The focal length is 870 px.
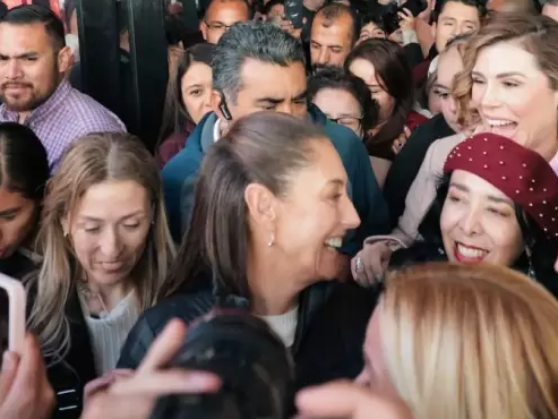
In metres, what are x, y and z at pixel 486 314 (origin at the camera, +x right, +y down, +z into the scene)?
(0.22, 0.11, 0.91)

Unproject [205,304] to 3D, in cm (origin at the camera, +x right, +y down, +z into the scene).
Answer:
(-12, 16, 147)

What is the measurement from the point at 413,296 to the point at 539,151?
130cm

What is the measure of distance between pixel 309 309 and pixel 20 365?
0.73 metres

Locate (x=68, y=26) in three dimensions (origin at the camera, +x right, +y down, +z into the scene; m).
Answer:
(-0.73, -0.63, 3.07)

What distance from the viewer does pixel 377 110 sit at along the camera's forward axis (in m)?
3.47

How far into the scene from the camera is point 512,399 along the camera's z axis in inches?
34.5

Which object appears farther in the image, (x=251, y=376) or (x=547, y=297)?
(x=547, y=297)

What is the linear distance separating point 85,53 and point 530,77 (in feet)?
5.28

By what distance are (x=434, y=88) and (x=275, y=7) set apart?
4.06 m

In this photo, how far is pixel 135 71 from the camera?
3141 mm

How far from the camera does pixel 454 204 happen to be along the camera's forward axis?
1.82m

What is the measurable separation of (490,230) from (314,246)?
0.45 meters

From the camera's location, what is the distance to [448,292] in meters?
0.92

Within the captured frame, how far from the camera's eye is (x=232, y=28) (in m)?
2.42

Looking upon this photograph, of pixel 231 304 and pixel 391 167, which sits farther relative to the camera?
pixel 391 167

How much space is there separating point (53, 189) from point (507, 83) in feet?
3.60

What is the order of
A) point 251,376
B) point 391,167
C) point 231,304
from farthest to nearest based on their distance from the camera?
point 391,167, point 231,304, point 251,376

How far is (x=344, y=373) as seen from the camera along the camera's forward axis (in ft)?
4.52

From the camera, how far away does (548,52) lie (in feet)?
6.92

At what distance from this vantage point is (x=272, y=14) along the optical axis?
21.8 ft

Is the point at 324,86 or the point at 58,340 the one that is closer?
the point at 58,340

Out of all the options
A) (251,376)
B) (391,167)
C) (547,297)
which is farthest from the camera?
(391,167)
